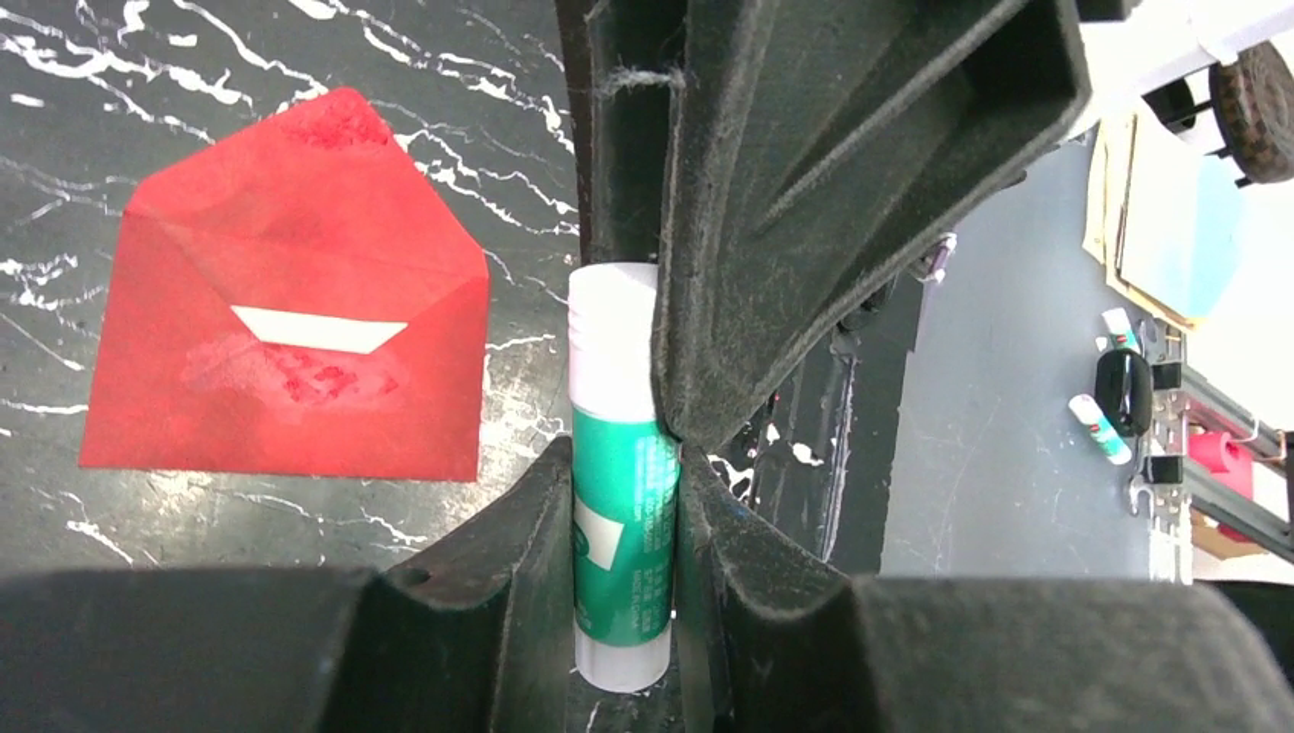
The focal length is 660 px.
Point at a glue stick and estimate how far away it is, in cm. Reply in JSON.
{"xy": [626, 454], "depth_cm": 11.3}
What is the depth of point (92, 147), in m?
0.29
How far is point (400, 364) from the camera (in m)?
0.33
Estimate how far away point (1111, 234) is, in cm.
71.5
